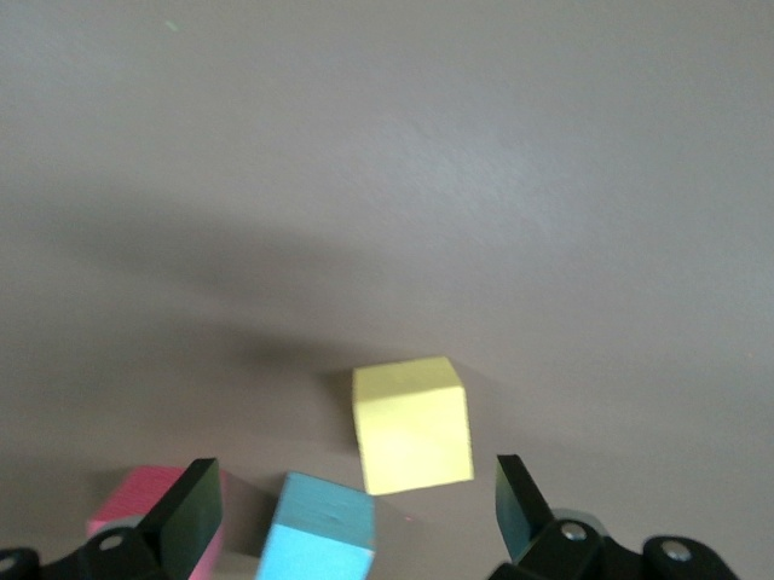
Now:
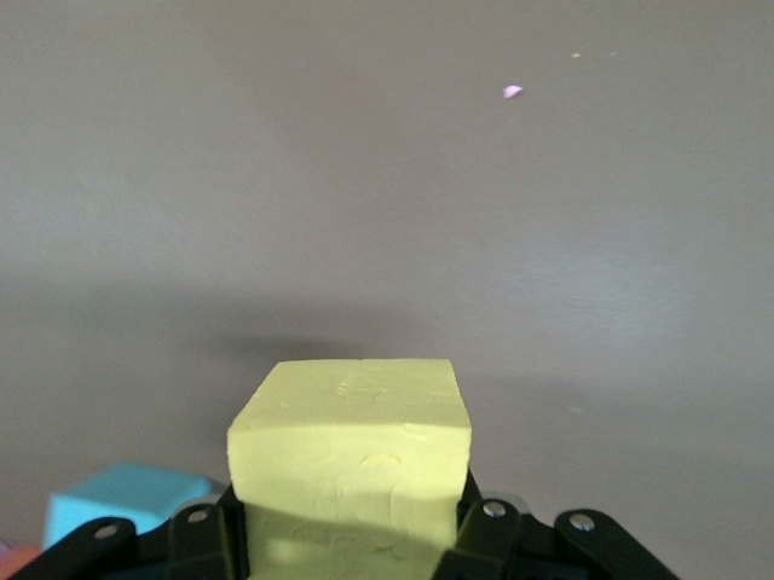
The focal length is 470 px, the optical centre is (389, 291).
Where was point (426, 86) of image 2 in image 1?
out of view
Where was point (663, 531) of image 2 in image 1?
[238, 160]
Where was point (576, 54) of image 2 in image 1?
out of view
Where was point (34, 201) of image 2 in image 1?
out of view
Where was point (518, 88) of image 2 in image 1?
out of view
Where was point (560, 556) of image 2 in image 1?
on the gripper
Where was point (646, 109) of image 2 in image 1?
out of view
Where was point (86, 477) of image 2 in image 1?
out of view
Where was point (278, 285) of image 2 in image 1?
out of view
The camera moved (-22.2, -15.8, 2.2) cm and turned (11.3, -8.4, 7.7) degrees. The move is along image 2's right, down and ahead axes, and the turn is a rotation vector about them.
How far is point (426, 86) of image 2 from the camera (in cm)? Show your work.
Match in image 1: out of view, so can't triangulate
Depth by eye ≈ 29.7 cm
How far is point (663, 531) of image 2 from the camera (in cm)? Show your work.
Match in image 1: (238, 160)
Lens distortion: small
With the camera's turn undone = (238, 160) rotated by (-11.3, 8.4, -7.7) degrees = (305, 274)
Parallax in x = 305 - 663 = -358 px
Pixels from centre = 305 - 389 = -84 px
Depth = (focal length × move right - pixels from centre × move ahead) / parallax = (470 × (-22.2) - (-84) × 2.2) / (-358) = (-10434 - (-184.8)) / (-358) = -10249.2 / (-358) = 28.6 cm
